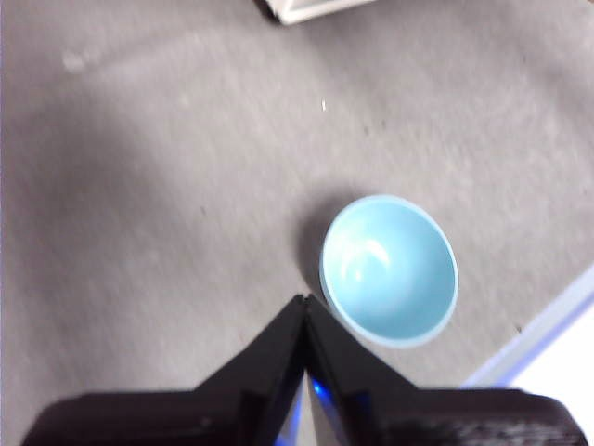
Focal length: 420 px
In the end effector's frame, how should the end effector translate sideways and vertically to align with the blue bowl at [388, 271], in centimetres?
right: 7.7; down: 10.8
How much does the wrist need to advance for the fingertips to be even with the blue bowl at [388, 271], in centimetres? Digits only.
24.6
